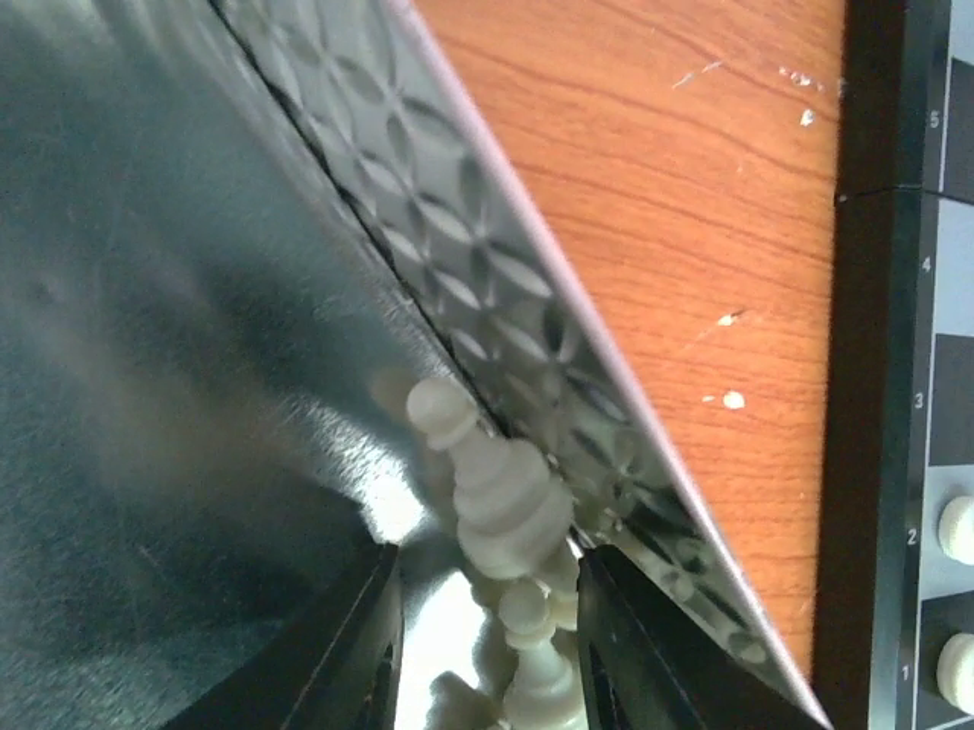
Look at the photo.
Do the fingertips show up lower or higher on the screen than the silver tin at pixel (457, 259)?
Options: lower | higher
lower
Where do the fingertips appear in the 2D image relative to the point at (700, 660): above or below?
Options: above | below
above
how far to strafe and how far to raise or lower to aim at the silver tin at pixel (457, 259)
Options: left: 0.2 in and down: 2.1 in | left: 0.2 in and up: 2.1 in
left: 0.2 in and up: 2.1 in
